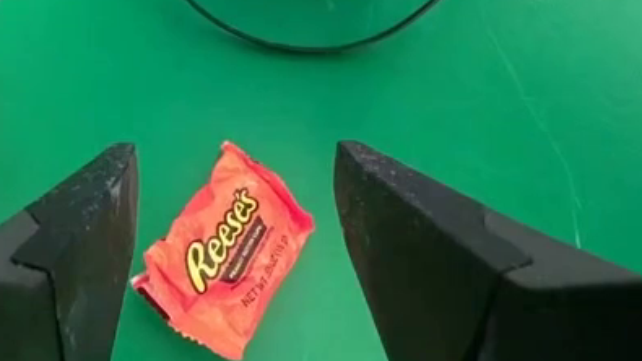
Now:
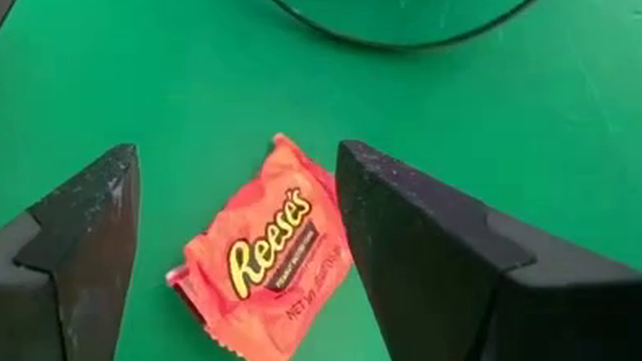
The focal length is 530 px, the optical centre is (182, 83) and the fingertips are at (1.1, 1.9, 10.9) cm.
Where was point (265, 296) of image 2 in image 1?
[221, 288]
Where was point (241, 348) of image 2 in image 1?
[202, 337]
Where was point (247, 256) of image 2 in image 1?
[202, 254]
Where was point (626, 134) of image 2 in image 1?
[539, 102]
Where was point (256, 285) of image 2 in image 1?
[211, 279]
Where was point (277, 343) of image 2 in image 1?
[235, 329]
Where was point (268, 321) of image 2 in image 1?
[226, 310]
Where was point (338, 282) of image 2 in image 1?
[287, 269]
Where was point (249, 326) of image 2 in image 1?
[209, 316]
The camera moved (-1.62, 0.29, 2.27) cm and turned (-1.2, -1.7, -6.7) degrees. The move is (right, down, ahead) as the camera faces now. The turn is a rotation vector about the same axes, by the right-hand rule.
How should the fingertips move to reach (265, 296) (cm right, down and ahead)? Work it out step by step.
Same point in image 1: (221, 288)
Lens distortion: small
Corrected for the turn = (221, 288) rotated by (1.2, 1.7, 6.7) degrees = (213, 280)
Parallax in x = 213 - 265 = -52 px
Pixels from centre = 213 - 182 = 31 px
Depth = (focal length × move right - pixels from centre × move ahead) / parallax = (530 × (-1.62) - 31 × 2.27) / (-52) = (-858.6 - 70.37) / (-52) = -928.97 / (-52) = 17.9 cm
Right of the camera = (x - centre x) × depth / focal length = (265 - 182) × 17.9 / 530 = 2.8 cm
Down from the camera = (y - centre y) × depth / focal length = (296 - 83) × 17.9 / 530 = 7.2 cm
From the fingertips = (right, down, depth) - fingertips = (2.8, 7.2, 17.9) - (1.1, 1.9, 10.9) = (1.7, 5.3, 7.0) cm
Between the fingers? no
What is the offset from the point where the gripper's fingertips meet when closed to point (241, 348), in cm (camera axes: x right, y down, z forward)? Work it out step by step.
Same point in image 1: (202, 337)
Lens distortion: small
Corrected for the turn = (202, 337) rotated by (1.2, 1.7, 6.7) degrees = (189, 325)
Parallax in x = 189 - 241 = -52 px
Pixels from centre = 189 - 182 = 7 px
Depth = (focal length × move right - pixels from centre × move ahead) / parallax = (530 × (-1.62) - 7 × 2.27) / (-52) = (-858.6 - 15.89) / (-52) = -874.49 / (-52) = 16.8 cm
Right of the camera = (x - centre x) × depth / focal length = (241 - 182) × 16.8 / 530 = 1.9 cm
Down from the camera = (y - centre y) × depth / focal length = (348 - 83) × 16.8 / 530 = 8.4 cm
From the fingertips = (right, down, depth) - fingertips = (1.9, 8.4, 16.8) - (1.1, 1.9, 10.9) = (0.8, 6.5, 5.9) cm
Between the fingers? no
